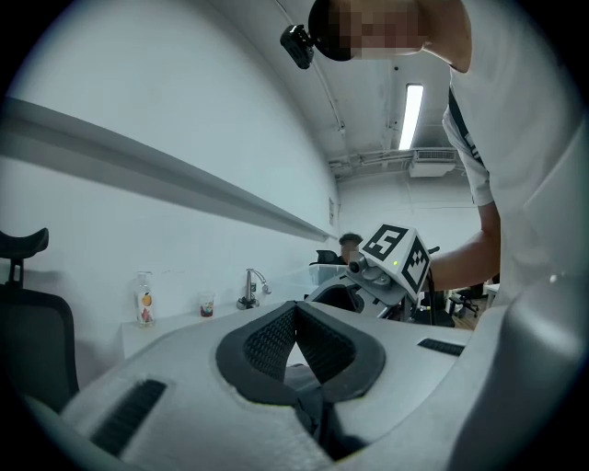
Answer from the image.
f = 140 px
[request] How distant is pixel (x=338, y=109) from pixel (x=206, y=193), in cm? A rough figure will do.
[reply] Approximately 232 cm.
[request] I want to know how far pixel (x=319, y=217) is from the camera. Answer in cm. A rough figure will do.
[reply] Depth: 207 cm.
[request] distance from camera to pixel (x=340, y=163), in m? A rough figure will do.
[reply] Somewhere near 2.76 m.
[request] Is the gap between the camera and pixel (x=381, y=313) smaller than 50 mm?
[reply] No.
